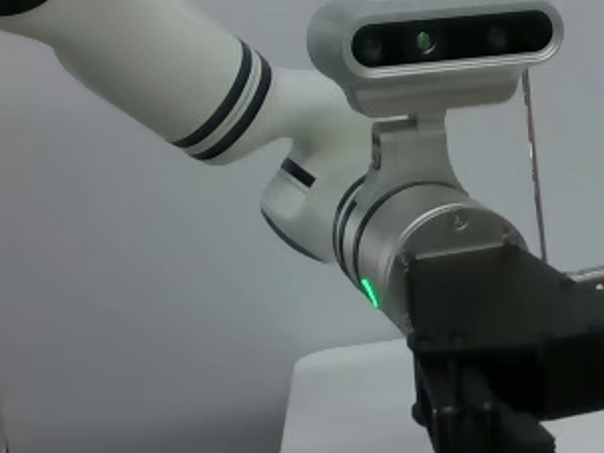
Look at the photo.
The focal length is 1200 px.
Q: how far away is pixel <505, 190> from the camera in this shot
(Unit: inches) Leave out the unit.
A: 34.1
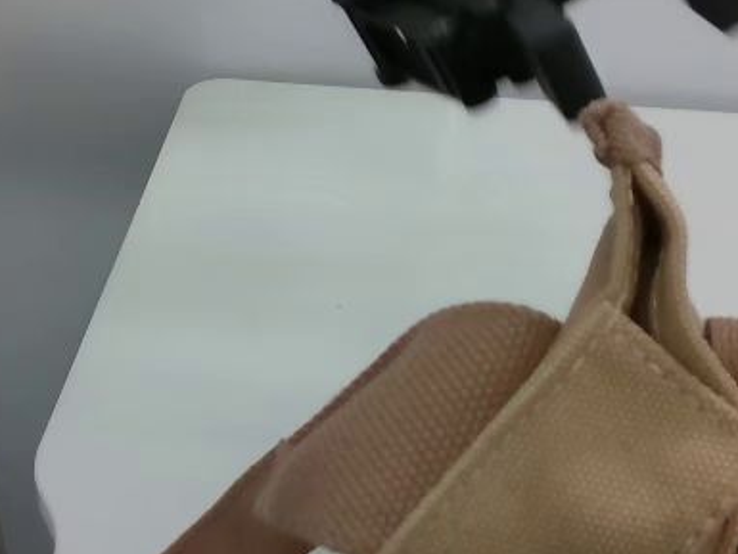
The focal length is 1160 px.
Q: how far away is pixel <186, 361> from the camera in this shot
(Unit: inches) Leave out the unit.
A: 22.8
